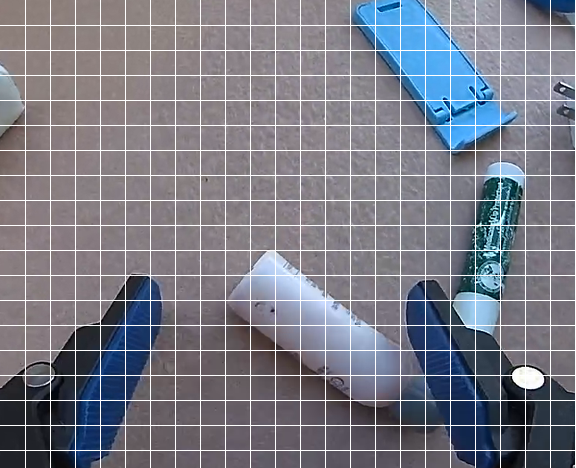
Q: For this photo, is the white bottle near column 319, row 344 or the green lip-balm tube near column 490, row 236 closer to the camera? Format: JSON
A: {"estimate": "white bottle"}
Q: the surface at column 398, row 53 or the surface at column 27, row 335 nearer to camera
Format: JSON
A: {"estimate": "surface at column 27, row 335"}
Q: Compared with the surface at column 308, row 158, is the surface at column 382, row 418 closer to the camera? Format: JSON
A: {"estimate": true}
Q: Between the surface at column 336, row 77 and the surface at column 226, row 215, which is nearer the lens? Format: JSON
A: {"estimate": "surface at column 226, row 215"}
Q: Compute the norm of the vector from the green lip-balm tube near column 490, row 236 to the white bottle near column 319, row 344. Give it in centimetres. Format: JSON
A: {"estimate_cm": 6.8}
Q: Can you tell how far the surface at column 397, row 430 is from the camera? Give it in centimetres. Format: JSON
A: {"estimate_cm": 13.1}
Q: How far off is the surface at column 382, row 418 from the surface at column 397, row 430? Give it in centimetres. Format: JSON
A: {"estimate_cm": 0.7}
